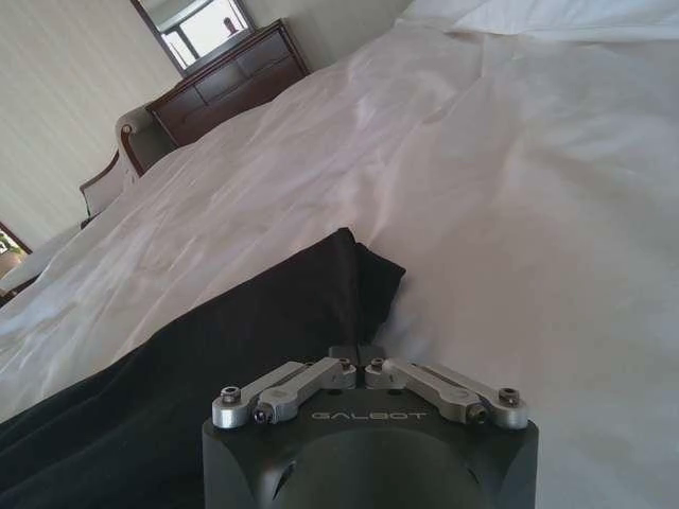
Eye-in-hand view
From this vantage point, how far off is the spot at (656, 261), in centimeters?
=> 19.1
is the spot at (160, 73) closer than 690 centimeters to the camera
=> Yes.
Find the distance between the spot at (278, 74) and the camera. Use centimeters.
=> 289.4
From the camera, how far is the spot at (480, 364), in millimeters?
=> 208
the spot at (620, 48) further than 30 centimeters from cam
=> Yes.
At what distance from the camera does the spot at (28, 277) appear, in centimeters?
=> 326.9
